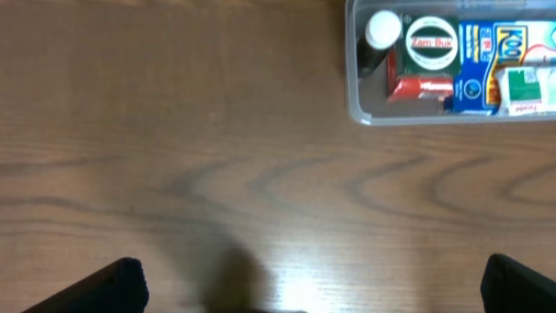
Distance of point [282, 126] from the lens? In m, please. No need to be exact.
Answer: 0.43 m
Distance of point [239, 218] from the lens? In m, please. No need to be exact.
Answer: 0.43 m
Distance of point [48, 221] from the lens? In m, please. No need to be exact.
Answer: 0.44 m
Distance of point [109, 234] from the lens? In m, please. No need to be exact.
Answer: 0.44 m
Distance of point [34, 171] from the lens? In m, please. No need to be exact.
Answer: 0.44 m
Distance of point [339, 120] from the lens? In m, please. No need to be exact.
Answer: 0.43 m
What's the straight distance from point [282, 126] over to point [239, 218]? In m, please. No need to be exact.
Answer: 0.12 m
